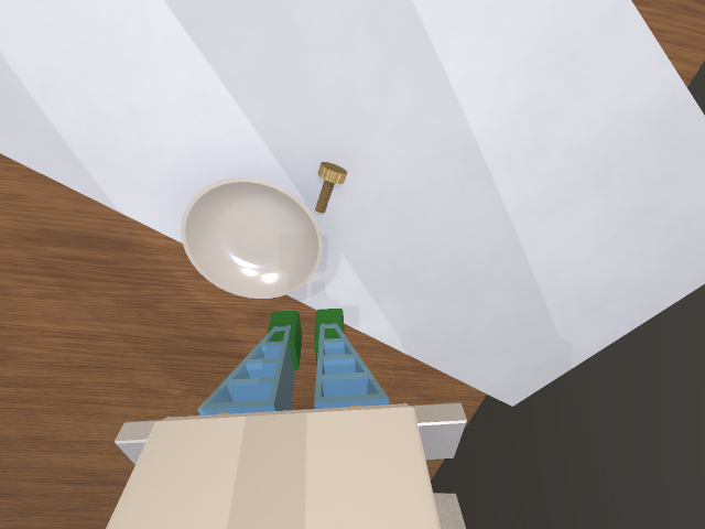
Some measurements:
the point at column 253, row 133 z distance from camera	8.2 inches
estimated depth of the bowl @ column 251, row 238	9.7 inches
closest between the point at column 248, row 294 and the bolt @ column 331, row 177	the bolt @ column 331, row 177
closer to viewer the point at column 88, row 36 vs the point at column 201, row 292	the point at column 88, row 36
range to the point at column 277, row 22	7.0 inches
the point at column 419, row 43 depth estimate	7.4 inches
